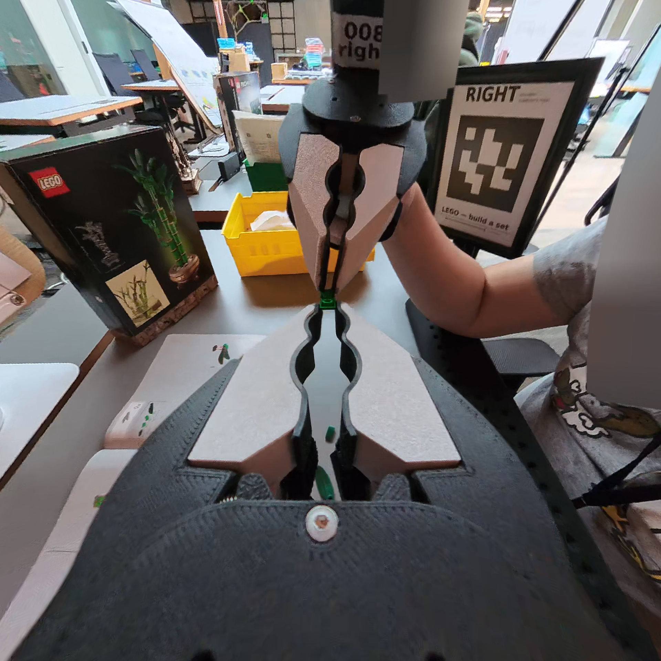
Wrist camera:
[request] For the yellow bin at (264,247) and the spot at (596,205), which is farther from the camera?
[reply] The spot at (596,205)
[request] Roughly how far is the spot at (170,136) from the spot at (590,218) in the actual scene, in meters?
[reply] 2.060 m
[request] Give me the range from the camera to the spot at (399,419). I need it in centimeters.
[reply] 7.4 cm
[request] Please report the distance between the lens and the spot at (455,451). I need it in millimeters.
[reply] 66 mm
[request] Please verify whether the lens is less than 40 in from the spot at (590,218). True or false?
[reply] False
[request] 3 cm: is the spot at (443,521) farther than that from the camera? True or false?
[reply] True
